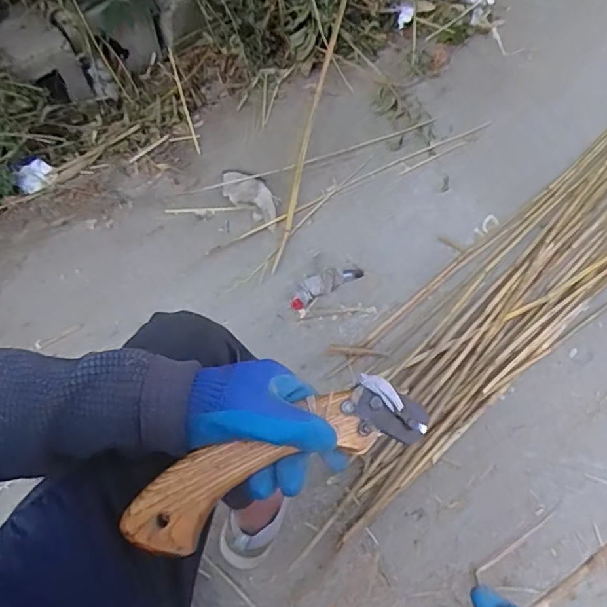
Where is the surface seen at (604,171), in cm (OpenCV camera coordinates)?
(69.9, -30.8, 116.0)

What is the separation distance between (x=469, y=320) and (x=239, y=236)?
0.50 m

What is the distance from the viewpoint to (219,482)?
14.61 inches

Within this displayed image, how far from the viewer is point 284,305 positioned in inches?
40.59

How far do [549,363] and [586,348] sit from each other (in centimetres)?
8.7

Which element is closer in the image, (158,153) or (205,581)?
(205,581)

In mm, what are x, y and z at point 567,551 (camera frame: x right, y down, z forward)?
(439, 409, 854)

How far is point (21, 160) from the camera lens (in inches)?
42.99

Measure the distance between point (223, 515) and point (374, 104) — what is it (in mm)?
973

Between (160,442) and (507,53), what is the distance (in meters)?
1.44

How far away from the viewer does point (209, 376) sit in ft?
1.21

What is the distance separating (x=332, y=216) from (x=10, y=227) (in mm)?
660

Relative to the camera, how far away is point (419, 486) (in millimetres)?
893

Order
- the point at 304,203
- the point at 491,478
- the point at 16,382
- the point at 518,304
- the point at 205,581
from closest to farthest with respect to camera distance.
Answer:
the point at 16,382, the point at 205,581, the point at 491,478, the point at 518,304, the point at 304,203

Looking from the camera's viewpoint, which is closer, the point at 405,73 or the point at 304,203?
the point at 304,203

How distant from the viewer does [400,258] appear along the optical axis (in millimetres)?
1087

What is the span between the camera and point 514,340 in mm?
969

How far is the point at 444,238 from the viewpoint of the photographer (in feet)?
3.65

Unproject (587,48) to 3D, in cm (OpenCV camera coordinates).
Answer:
(81.5, -73.2, 142.5)

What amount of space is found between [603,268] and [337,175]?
603 millimetres

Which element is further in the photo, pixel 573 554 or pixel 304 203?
pixel 304 203

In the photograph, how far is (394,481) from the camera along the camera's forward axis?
0.86 meters

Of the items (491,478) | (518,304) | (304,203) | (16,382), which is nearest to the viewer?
(16,382)
